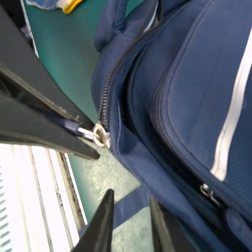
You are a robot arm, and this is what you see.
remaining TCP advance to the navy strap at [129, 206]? roughly 6.7 cm
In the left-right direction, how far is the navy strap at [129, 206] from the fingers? left 0.5 cm
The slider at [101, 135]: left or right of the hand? left
